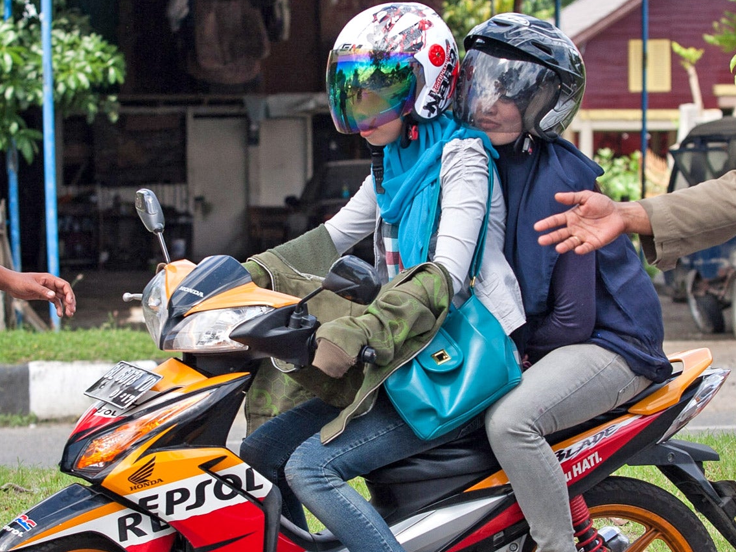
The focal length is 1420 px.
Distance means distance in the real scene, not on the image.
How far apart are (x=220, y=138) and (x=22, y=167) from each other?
340cm

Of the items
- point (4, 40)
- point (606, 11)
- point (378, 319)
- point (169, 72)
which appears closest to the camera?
point (378, 319)

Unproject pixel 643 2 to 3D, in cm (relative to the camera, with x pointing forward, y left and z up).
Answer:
(1803, -347, 344)

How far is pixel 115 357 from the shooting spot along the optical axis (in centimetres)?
917

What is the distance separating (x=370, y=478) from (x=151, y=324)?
66 centimetres

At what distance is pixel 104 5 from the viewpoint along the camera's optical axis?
71.7 feet

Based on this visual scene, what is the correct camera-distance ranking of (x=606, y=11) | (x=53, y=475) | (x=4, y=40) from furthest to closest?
1. (x=606, y=11)
2. (x=4, y=40)
3. (x=53, y=475)

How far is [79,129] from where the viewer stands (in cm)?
2244

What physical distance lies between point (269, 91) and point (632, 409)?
20227 millimetres

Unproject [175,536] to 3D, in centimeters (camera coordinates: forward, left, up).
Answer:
(338, 46, -62)

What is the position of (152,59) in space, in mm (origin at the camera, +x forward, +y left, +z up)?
(22264, 3358, 3374)

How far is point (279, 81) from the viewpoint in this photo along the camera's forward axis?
23.5 meters

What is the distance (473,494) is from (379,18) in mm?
1179

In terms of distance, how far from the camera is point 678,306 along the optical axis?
16490mm

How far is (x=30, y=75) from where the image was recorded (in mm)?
12118

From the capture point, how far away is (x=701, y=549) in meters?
3.78

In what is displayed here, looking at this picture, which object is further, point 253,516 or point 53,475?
point 53,475

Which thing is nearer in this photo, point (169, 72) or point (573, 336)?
point (573, 336)

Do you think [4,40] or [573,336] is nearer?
[573,336]

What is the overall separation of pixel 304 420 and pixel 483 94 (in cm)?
93

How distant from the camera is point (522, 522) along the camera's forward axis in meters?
3.53

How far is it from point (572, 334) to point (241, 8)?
19532 millimetres

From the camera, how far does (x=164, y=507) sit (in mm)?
3287
